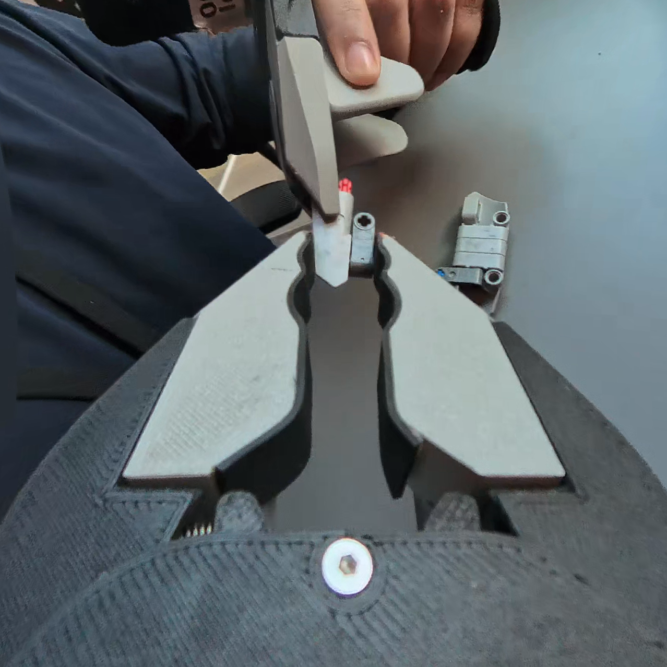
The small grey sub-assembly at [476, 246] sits 19.0 cm from the camera.
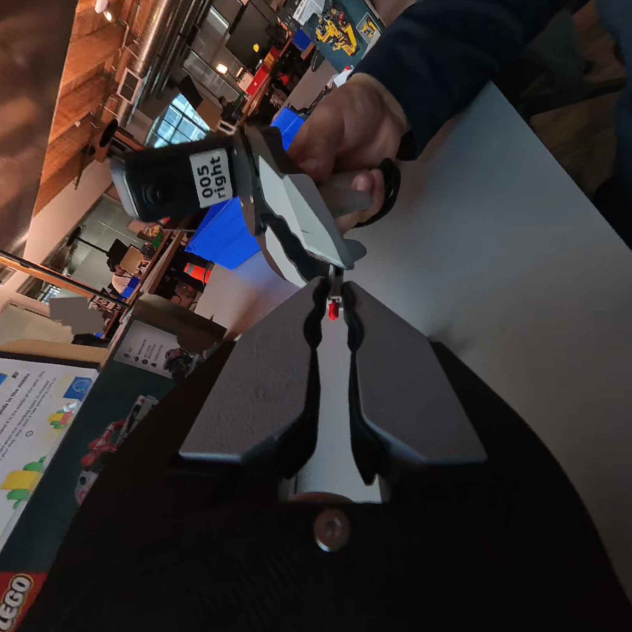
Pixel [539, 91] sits 95.6 cm from the camera.
